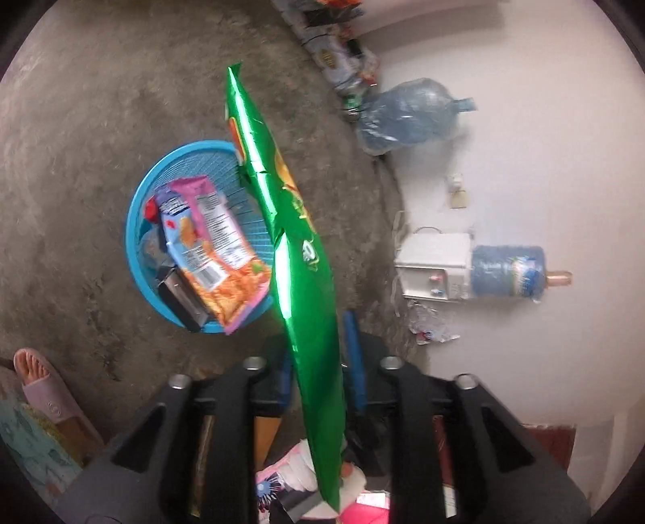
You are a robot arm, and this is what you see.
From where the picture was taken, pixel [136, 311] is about fourteen inches away.
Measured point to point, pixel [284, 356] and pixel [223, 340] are nineteen inches apart.
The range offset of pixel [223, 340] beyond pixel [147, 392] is six inches.
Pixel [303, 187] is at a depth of twenty-seven inches.
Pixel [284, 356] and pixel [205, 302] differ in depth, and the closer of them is pixel [284, 356].
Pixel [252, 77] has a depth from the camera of twenty-one inches.
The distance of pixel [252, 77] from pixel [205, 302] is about twenty-four inches.
